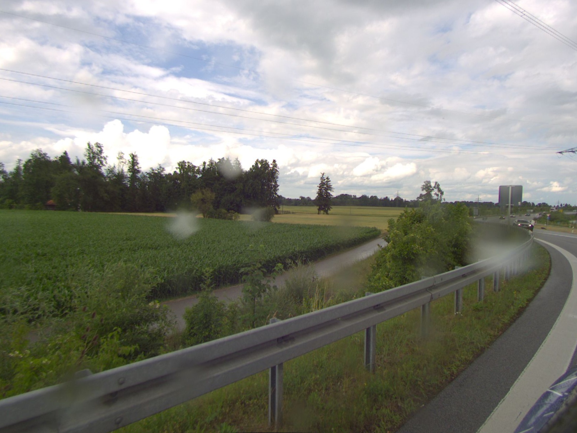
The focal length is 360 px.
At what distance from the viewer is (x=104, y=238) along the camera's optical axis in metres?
39.4

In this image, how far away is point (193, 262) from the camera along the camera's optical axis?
83.1 feet

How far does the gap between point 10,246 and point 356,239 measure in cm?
4067

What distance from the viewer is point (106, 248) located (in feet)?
105

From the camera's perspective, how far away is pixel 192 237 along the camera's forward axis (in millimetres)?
43666

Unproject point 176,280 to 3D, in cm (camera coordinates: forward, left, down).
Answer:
(2225, 702, 388)

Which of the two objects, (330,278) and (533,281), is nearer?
(533,281)

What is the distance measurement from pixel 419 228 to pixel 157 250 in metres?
25.6

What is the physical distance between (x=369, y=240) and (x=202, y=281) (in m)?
35.5

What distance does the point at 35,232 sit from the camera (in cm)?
4435

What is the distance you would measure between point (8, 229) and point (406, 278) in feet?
175

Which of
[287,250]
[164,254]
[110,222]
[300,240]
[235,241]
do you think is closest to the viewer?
[164,254]

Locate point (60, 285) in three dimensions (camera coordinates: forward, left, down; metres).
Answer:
(17.90, 11.72, 3.41)

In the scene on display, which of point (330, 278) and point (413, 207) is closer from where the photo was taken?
point (413, 207)

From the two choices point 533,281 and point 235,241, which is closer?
point 533,281

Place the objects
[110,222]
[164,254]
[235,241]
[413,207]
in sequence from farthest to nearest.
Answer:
[110,222] → [235,241] → [164,254] → [413,207]

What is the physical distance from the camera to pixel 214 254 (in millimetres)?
29373

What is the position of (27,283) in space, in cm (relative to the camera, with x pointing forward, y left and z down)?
(1867, 1406, 348)

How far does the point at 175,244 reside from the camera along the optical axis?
36.4m

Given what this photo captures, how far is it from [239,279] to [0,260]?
56.2 ft

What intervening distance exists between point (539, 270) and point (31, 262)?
28.7 meters

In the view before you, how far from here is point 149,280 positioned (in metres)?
20.5

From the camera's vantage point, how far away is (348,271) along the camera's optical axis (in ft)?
98.9
